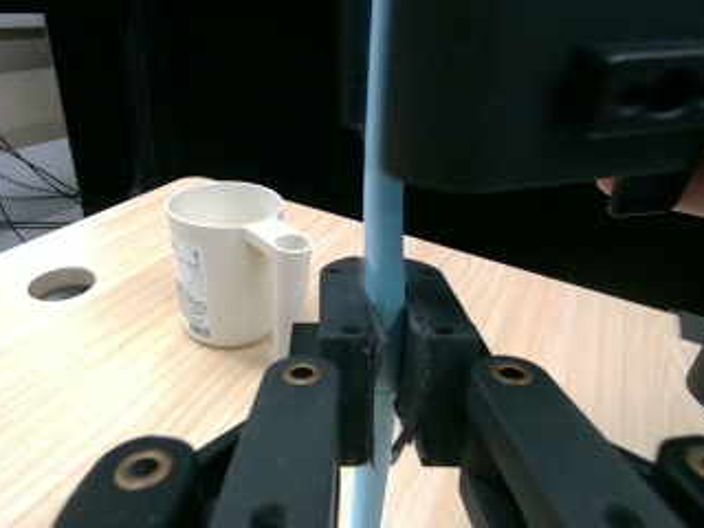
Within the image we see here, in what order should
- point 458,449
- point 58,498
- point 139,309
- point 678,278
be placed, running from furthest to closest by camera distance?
point 678,278
point 139,309
point 58,498
point 458,449

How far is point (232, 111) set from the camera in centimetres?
107.9

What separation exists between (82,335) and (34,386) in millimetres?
50

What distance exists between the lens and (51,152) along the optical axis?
5.020 feet

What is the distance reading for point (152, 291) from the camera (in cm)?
38.2

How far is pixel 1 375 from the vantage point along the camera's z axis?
29.4 centimetres

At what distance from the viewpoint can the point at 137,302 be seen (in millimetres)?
370

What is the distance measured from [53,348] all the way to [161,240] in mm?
157

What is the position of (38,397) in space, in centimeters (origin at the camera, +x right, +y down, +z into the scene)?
(-19.0, 8.1, 28.1)

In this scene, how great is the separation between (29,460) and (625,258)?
83.3 cm

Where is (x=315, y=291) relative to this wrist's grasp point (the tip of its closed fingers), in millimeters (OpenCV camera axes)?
(-37, 16, 290)

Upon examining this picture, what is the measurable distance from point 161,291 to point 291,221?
0.172 metres

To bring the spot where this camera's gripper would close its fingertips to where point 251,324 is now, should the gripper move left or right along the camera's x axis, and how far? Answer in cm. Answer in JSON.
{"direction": "left", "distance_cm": 7.5}

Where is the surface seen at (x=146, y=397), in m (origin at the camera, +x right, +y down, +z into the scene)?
(-0.127, 0.082, 0.291)

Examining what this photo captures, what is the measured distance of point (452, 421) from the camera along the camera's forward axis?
8.2 cm

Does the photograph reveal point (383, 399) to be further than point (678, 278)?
No

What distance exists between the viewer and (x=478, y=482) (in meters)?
0.074

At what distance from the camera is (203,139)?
1.184 meters

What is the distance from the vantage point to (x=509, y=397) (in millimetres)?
66

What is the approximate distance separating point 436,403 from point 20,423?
0.925 ft

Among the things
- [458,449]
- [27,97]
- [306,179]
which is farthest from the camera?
[27,97]

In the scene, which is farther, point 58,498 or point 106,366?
point 106,366

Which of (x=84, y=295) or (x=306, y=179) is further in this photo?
(x=306, y=179)

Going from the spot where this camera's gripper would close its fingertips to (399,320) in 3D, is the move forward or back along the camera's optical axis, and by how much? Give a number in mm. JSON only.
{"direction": "back", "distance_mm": 23}

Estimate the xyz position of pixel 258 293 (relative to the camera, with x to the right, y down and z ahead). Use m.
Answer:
(-0.061, 0.019, 0.311)

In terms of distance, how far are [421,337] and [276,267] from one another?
19.7 cm

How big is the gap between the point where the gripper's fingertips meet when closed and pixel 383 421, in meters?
0.029
